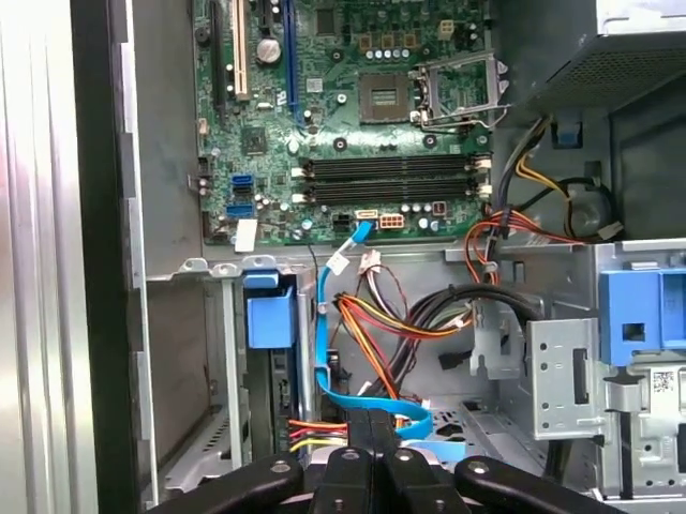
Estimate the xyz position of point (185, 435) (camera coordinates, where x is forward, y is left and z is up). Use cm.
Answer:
(30.0, 11.2, -12.3)

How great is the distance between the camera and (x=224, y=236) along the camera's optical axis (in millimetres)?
349

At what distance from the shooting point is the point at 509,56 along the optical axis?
0.325 m

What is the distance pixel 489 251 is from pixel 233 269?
0.697ft

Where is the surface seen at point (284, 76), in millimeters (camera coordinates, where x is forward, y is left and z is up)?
(356, 49, 157)

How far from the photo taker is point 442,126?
1.161 ft

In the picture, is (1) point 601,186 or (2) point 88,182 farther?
(1) point 601,186

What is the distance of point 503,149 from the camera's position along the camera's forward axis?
1.194ft

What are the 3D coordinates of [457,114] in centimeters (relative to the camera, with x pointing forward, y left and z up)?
(33.9, -9.2, 11.9)

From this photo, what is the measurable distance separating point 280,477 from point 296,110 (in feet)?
1.024

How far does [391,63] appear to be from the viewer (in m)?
0.354

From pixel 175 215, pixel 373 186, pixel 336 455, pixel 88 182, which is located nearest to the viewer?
pixel 336 455

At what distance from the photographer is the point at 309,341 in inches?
9.36

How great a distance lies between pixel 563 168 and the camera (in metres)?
0.364

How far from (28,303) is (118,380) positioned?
25.0 cm

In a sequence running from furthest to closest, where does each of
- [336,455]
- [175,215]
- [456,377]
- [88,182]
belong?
1. [456,377]
2. [175,215]
3. [88,182]
4. [336,455]

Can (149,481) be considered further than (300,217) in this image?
No

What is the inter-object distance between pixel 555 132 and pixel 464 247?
133 mm

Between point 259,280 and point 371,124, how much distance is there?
20.1cm

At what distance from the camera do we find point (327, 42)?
0.355 m

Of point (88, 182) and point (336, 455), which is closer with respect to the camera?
point (336, 455)

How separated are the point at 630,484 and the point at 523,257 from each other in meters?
0.145

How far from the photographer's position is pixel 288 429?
0.712 feet
